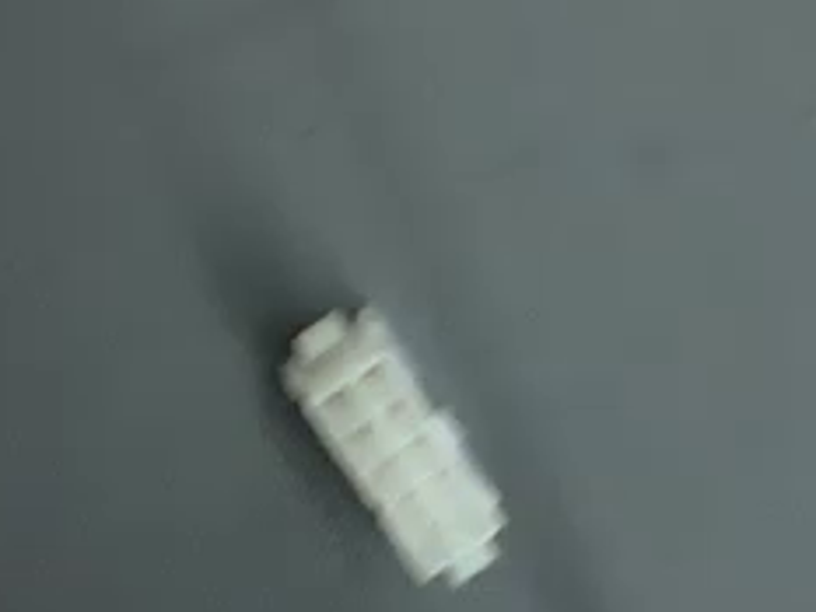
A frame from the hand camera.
To grasp the white terminal at (x=390, y=445), what opening width is needed, in centimeters?
Answer: 1.2 centimetres
Length of the white terminal at (x=390, y=445), in centimeters?
Answer: 3.2 centimetres
